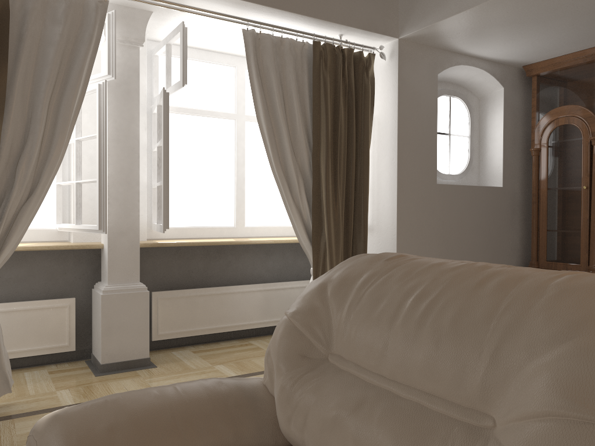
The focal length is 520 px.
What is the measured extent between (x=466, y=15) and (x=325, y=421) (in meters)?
3.07

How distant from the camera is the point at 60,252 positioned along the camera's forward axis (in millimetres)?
3451

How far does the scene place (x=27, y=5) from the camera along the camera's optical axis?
2680mm

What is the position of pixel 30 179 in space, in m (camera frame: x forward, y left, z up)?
(2.72, 1.41, 0.23)

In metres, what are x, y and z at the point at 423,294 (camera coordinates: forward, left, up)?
(1.07, -0.26, -0.15)

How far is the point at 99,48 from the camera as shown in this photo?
3.37 metres

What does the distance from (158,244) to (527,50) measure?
3185mm

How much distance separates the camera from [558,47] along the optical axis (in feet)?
13.1

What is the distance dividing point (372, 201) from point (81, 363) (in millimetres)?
2397

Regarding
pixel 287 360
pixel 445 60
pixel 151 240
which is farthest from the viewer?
pixel 445 60

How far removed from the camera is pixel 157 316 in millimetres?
3691

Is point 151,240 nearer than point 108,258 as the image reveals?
No

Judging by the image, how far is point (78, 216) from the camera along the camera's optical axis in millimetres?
3291

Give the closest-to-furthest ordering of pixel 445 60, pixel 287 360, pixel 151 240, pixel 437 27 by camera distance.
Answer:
pixel 287 360 < pixel 437 27 < pixel 151 240 < pixel 445 60

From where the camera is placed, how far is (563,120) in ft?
13.8

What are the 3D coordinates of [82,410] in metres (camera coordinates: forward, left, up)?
(1.17, 0.49, -0.43)

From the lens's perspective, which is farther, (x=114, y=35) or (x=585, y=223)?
(x=585, y=223)

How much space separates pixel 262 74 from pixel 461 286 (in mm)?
2728

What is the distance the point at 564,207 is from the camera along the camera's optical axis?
422 cm

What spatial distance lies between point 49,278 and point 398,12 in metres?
3.09

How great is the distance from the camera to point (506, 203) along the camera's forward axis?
4.48 meters

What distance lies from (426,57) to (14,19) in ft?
9.10

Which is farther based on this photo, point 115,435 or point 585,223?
point 585,223
